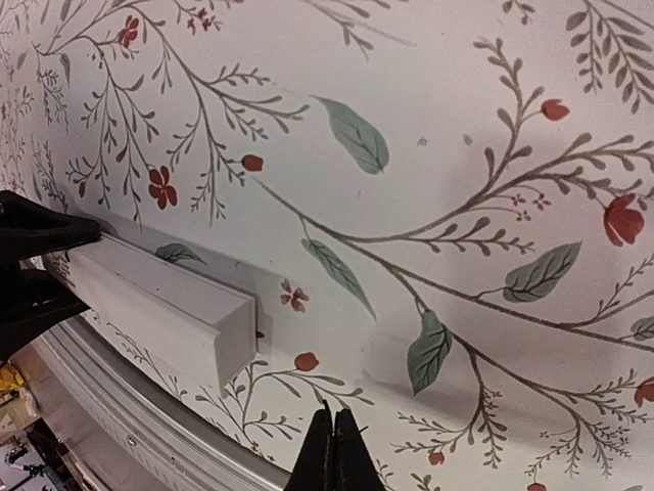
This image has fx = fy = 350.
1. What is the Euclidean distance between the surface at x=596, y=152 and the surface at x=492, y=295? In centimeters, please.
around 4.6 cm
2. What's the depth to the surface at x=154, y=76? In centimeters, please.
around 11.5 cm
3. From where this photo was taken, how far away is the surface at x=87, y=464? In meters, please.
around 0.449 m
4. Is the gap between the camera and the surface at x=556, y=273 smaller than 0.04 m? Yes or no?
no
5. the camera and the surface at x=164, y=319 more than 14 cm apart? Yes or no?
no
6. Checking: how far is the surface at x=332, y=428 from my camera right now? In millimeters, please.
around 81 mm
